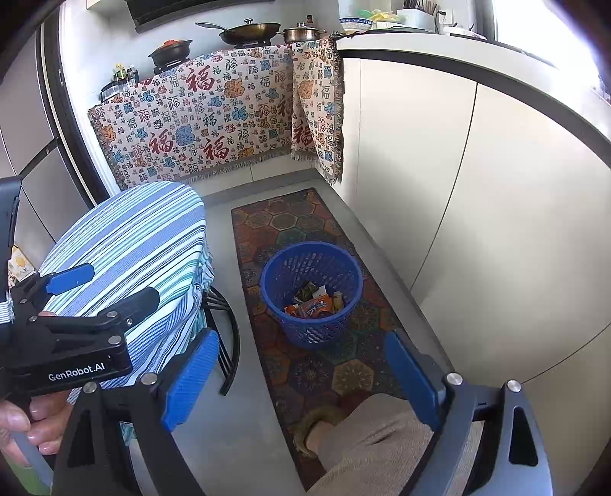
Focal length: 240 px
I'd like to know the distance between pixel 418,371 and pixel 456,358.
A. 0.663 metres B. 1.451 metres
A

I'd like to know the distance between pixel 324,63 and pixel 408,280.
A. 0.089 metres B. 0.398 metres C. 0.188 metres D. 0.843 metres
D

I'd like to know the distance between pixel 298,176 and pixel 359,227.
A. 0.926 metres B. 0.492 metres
B

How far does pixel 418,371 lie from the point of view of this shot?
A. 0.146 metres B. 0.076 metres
B

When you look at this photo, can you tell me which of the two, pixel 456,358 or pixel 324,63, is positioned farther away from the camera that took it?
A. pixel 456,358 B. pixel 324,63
B

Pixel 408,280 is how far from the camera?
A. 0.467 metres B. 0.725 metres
B

